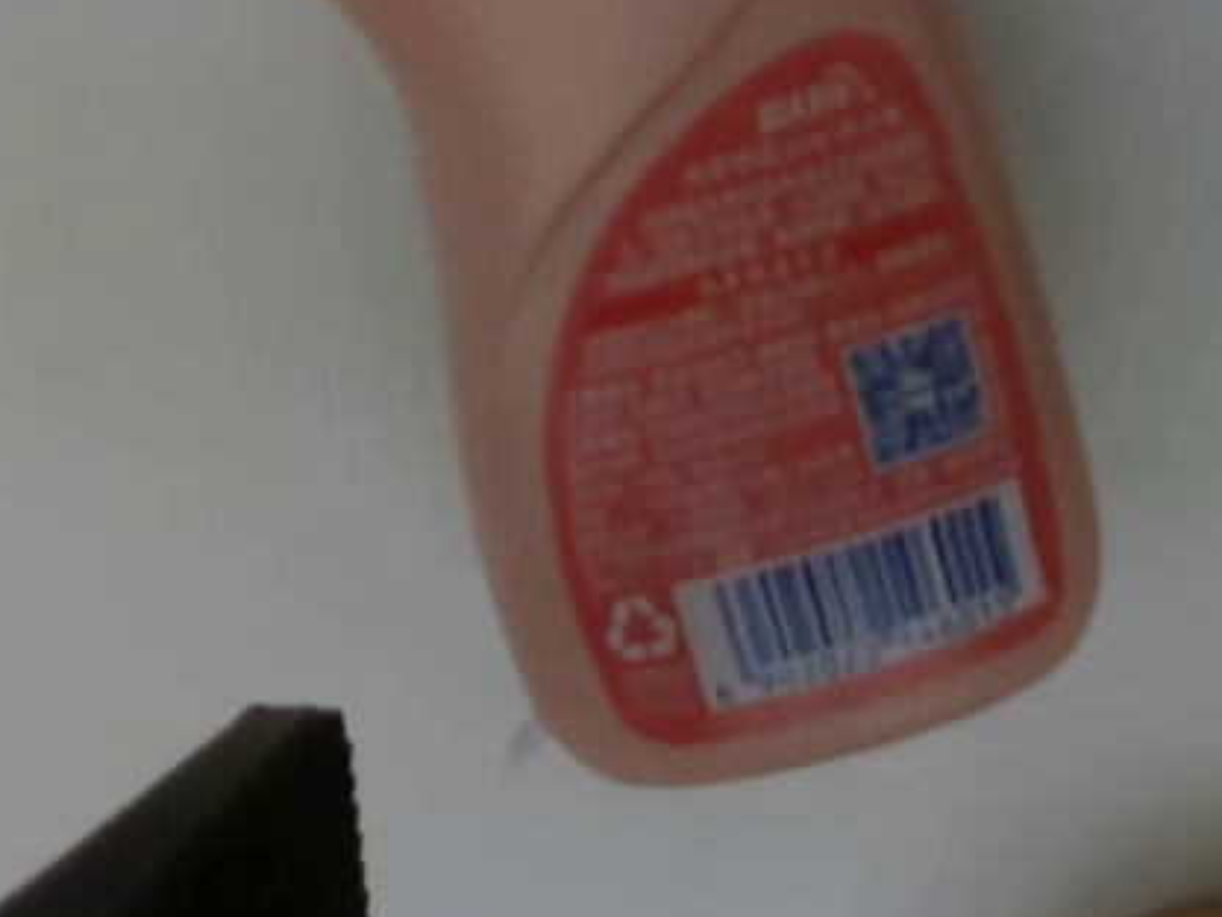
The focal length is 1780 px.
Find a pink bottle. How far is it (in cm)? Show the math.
Position in the image: (715, 265)
Edges: (436, 228), (976, 87)
Span in the image = √((976 - 436)² + (228 - 87)²) = 558 px
Actual span ≈ 4.5 cm
Depth = focal length × actual span / span in the image = 1780 × 4.5 / 558 = 14.4 cm
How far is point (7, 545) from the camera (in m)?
0.179
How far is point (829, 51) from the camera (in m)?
0.137
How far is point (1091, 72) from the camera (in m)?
0.182
